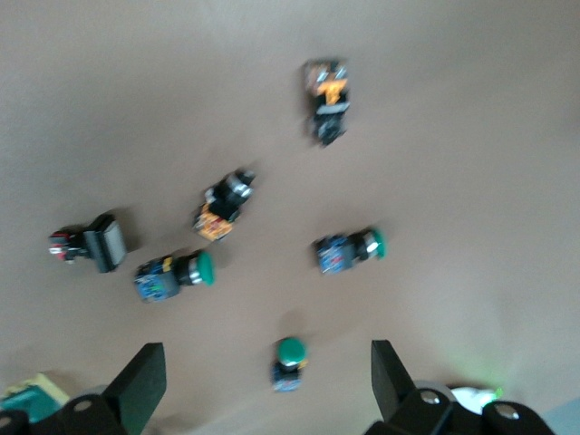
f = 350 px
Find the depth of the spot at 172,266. 14.6 inches
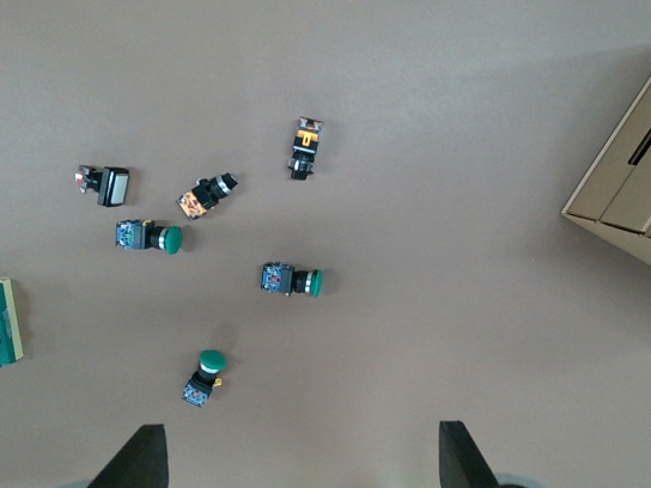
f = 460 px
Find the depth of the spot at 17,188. 24.9 inches
